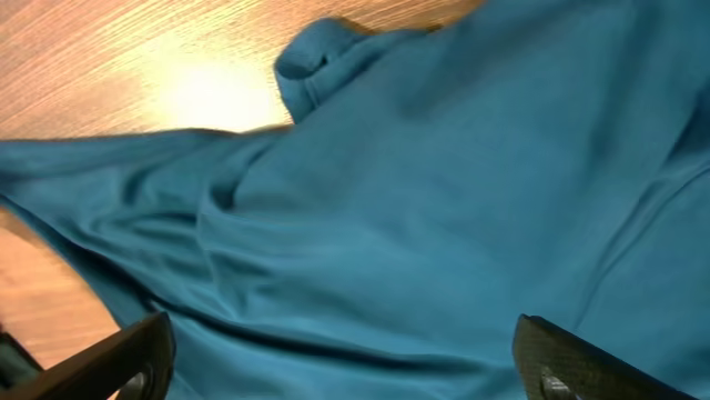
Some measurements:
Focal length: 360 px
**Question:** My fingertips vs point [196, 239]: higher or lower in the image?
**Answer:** lower

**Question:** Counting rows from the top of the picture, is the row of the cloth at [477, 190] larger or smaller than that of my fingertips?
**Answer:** smaller

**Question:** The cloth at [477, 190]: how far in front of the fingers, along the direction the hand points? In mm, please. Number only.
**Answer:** 176

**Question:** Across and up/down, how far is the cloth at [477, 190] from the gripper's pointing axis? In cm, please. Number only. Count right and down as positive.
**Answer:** (+9.3, +3.5)

